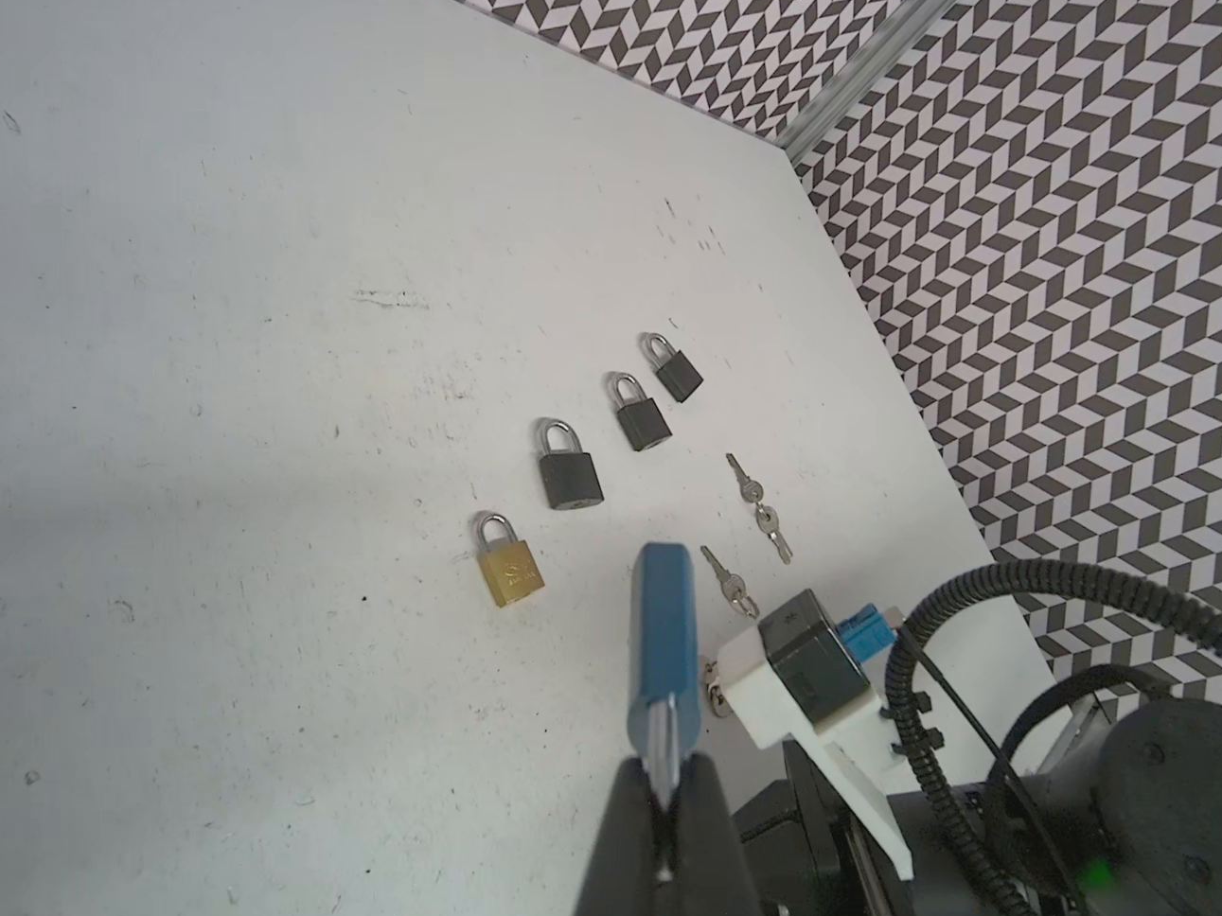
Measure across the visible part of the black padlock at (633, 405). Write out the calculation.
True size ≈ 5.5 cm
Edges: (617, 374), (654, 445)
Size in pixels = √((654 − 617)² + (445 − 374)²) = 80 px
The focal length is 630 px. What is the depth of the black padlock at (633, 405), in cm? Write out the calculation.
Distance from the camera = focal length × true size ÷ size in pixels = 630 × 5.5 ÷ 80 = 43.3 cm
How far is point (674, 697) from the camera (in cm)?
9.2
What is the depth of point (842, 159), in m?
0.847
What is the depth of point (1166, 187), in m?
0.623
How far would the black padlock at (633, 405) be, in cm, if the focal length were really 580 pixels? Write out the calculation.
Distance from the camera = focal length × true size ÷ size in pixels = 580 × 5.5 ÷ 80 = 39.9 cm
